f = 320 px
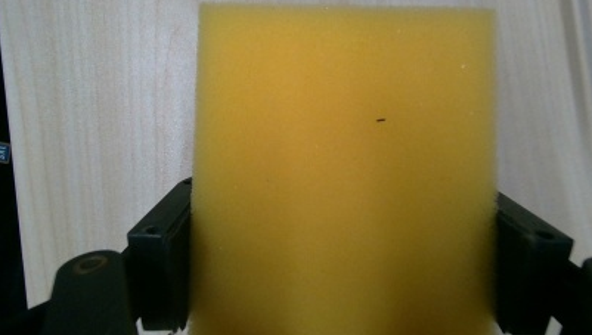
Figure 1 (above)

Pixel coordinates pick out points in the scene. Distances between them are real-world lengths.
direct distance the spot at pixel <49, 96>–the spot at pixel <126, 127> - 3.3 cm
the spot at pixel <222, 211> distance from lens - 6.9 cm
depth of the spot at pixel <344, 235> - 7.0 cm
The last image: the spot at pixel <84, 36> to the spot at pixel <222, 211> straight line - 10.8 cm
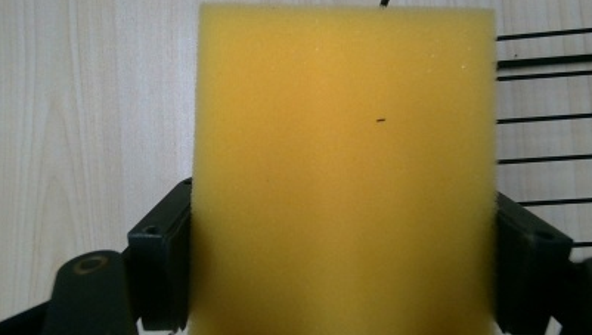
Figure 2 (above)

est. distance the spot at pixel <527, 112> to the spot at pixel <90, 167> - 23.6 cm
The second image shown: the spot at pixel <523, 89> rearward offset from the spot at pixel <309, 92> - 10.7 cm
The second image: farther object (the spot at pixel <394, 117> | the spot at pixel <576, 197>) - The spot at pixel <576, 197>
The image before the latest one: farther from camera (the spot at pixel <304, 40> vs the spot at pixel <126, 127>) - The spot at pixel <126, 127>
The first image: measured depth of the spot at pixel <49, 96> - 12.6 cm
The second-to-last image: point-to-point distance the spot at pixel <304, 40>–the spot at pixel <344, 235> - 4.1 cm
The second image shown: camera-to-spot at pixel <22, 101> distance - 17.9 cm
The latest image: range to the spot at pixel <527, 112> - 16.7 cm
